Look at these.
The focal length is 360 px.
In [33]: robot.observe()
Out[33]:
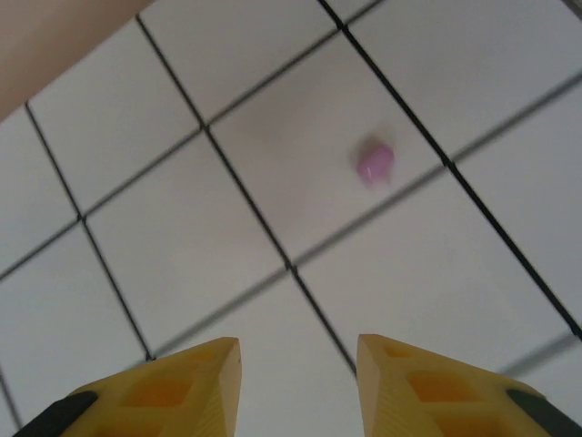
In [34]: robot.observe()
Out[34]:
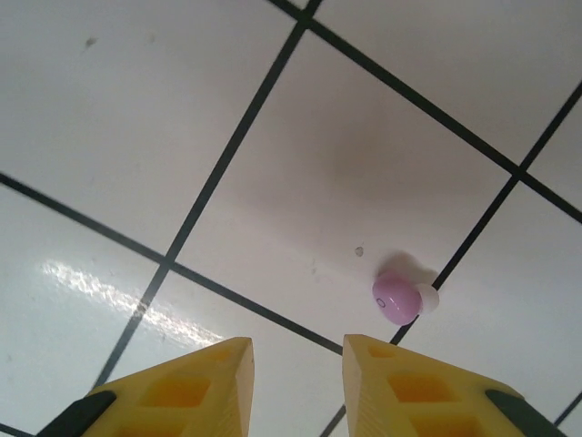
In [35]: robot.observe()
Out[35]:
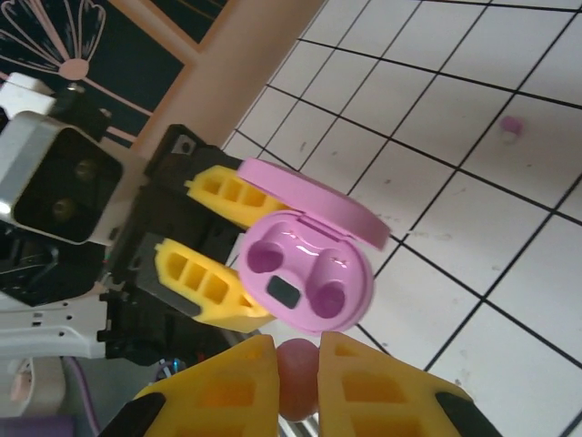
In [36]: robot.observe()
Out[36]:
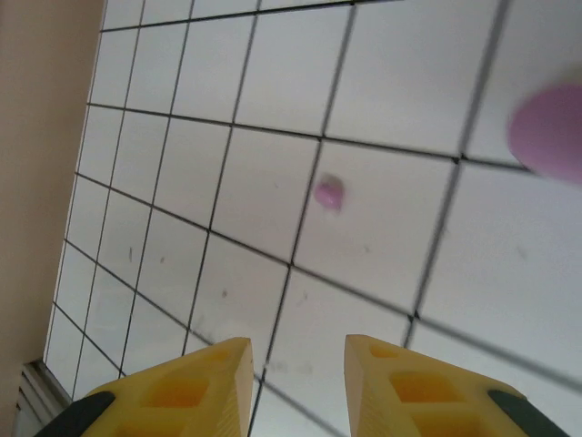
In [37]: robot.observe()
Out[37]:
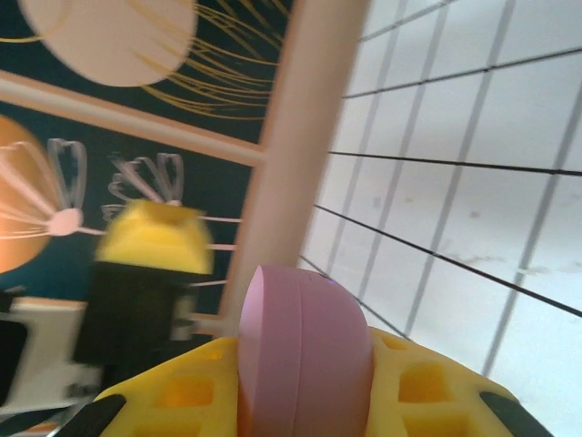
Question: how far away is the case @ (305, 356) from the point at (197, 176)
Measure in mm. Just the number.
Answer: 632

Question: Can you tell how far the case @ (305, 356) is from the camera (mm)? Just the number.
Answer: 67

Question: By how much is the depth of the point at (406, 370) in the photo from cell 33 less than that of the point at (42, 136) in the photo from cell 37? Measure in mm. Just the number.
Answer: 498

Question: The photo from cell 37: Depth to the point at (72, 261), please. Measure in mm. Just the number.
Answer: 615

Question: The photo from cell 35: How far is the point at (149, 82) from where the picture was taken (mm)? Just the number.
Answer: 621

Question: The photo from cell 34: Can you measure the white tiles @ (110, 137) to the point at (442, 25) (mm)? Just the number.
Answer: 121

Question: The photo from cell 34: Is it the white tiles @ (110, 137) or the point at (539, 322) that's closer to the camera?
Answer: white tiles @ (110, 137)

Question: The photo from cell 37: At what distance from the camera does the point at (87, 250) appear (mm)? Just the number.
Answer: 621

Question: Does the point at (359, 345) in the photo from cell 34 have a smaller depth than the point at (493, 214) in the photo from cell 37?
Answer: Yes.

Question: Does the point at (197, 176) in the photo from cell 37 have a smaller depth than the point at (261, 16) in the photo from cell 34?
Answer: No.

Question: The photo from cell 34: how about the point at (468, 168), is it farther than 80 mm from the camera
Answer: Yes.

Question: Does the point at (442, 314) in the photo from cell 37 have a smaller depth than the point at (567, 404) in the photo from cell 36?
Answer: No.

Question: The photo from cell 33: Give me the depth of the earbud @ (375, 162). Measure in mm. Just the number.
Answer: 187

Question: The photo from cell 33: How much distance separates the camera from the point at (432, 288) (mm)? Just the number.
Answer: 182

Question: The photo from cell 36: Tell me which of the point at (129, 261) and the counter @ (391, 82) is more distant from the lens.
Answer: point at (129, 261)

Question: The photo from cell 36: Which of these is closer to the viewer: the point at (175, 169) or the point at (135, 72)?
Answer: point at (175, 169)

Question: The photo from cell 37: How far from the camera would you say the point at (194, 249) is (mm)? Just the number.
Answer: 174

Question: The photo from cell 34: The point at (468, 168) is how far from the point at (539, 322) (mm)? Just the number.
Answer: 81

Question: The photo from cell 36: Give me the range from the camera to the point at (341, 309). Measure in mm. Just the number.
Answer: 253

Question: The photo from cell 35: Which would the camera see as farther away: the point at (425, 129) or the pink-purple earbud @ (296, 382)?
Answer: point at (425, 129)

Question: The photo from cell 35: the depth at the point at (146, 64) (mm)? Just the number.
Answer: 606

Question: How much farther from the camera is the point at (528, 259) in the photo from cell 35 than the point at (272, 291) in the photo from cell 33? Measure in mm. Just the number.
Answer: 119

